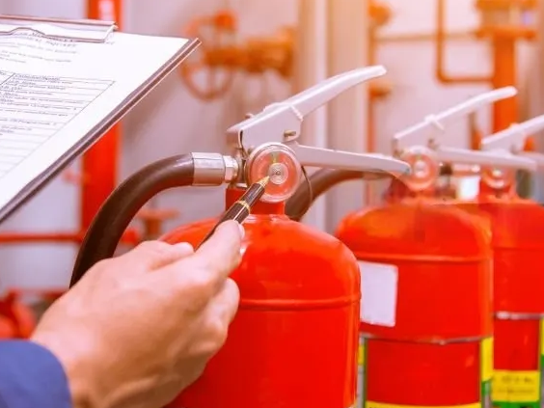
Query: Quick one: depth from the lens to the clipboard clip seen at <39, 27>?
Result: 43.8 inches.
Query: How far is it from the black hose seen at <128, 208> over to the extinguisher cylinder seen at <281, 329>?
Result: 6.0 inches.
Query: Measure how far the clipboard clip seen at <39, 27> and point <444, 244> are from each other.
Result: 16.7 inches.
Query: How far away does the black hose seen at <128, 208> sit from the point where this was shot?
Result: 39.5 inches.
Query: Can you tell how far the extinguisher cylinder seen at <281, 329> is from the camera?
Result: 40.8 inches.
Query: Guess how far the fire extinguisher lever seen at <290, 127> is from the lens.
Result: 43.6 inches.
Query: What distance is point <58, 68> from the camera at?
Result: 41.3 inches.
